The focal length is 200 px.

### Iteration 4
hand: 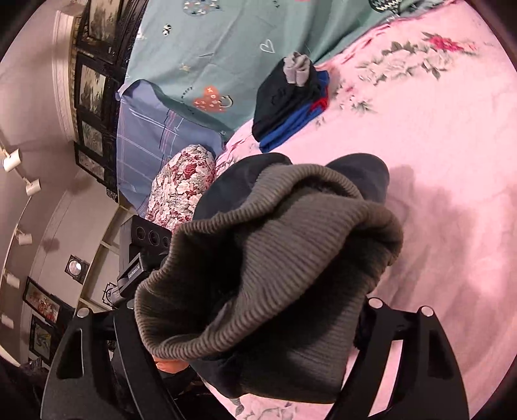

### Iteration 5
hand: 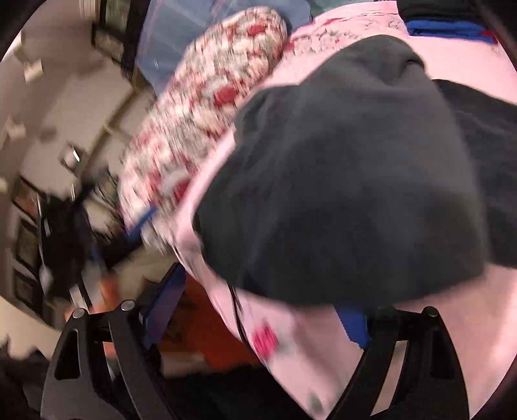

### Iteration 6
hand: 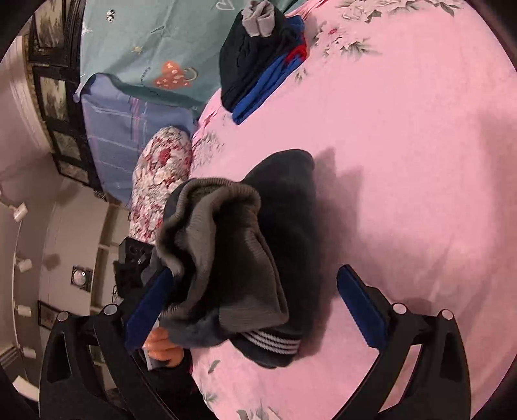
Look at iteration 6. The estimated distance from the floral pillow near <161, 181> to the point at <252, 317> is 0.685 metres.
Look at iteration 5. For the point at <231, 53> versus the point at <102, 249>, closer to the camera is the point at <102, 249>.
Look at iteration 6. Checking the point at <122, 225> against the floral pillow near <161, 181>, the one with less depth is the floral pillow near <161, 181>.
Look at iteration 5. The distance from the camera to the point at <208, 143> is 0.424 metres.
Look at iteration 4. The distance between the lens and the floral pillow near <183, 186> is 0.780 metres.
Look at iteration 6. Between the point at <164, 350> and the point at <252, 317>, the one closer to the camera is the point at <252, 317>.
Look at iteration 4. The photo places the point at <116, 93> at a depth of 0.633 metres.
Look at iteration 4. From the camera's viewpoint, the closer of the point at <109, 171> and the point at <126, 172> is the point at <126, 172>.
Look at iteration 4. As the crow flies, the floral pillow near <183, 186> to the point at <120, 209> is 2.025 metres.
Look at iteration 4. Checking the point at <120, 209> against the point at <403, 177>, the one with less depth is the point at <403, 177>.
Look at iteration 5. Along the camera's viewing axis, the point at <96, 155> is 1.645 metres out.
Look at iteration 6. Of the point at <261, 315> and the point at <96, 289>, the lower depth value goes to the point at <261, 315>.
